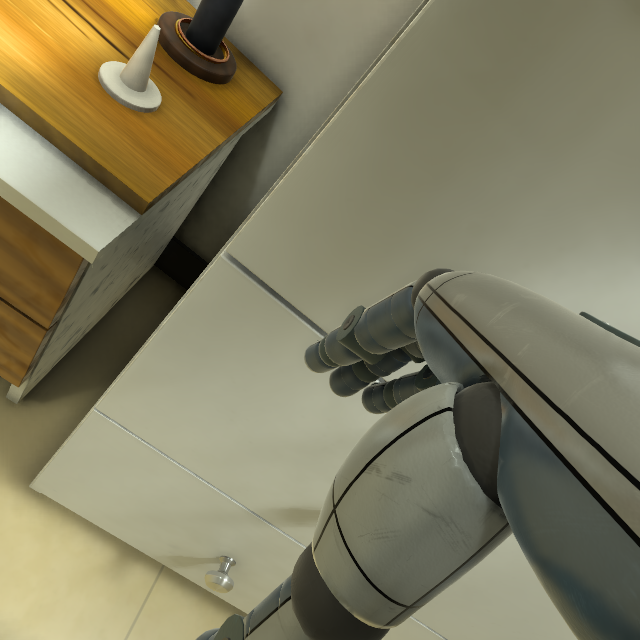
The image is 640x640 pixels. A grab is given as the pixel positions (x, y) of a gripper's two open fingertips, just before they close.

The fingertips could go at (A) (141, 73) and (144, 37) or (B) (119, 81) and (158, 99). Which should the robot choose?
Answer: A

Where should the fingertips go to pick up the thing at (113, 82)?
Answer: [[126, 43], [163, 67]]

